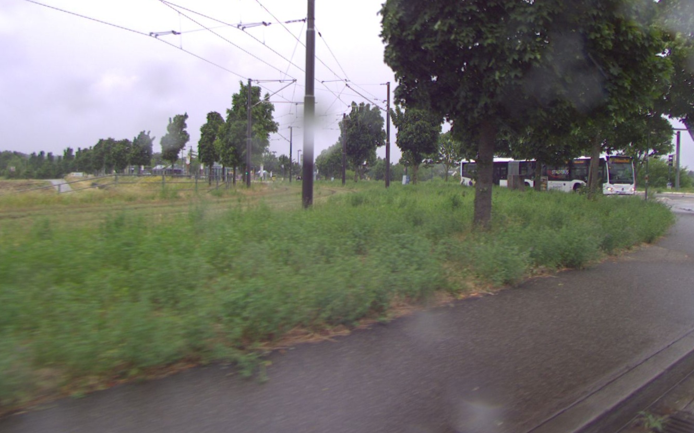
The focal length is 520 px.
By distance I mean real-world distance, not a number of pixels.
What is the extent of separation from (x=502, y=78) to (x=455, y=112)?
1.28 m

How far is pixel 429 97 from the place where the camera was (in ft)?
29.0

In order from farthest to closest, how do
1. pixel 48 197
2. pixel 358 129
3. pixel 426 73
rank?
pixel 358 129
pixel 48 197
pixel 426 73

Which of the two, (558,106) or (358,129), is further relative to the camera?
(358,129)

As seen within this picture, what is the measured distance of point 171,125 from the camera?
2793 inches

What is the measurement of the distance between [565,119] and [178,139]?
68154 millimetres

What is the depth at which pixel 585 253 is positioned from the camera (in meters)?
7.17

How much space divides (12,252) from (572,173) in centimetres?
3932

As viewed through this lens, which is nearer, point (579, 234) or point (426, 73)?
point (579, 234)

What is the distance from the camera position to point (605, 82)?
806 centimetres

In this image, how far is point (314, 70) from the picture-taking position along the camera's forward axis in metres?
14.8

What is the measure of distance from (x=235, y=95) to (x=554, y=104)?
35801 millimetres

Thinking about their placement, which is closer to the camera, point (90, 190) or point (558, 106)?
point (558, 106)

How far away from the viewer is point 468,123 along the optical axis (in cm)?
994

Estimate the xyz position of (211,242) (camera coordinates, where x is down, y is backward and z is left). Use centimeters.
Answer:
(29, -613, 161)

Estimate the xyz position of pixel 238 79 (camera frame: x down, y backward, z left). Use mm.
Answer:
(-10407, -40123, 8583)

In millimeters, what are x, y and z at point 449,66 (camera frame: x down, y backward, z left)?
(-2384, -8432, -1678)

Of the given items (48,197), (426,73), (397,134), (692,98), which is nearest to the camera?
(426,73)

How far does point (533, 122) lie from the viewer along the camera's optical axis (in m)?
9.67

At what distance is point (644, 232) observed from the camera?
994cm

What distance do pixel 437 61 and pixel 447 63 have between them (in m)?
0.64

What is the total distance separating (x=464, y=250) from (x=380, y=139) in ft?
168

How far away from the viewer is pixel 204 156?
56932 mm
